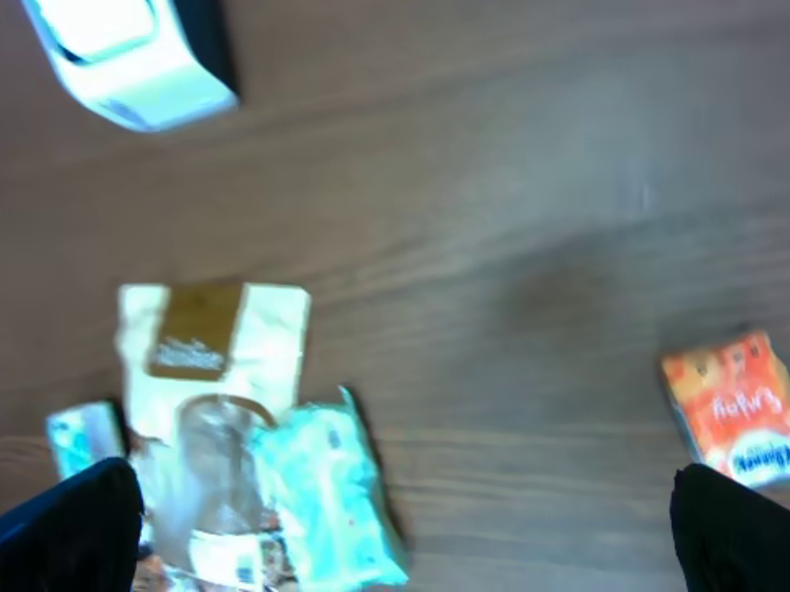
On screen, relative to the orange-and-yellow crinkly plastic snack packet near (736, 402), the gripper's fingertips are lower.
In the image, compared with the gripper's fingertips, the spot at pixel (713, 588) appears lower.
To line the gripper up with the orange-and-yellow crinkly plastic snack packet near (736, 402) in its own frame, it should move 0.159 m right and 0.089 m down.
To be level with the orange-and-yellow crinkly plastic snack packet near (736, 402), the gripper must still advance 0.149 m.
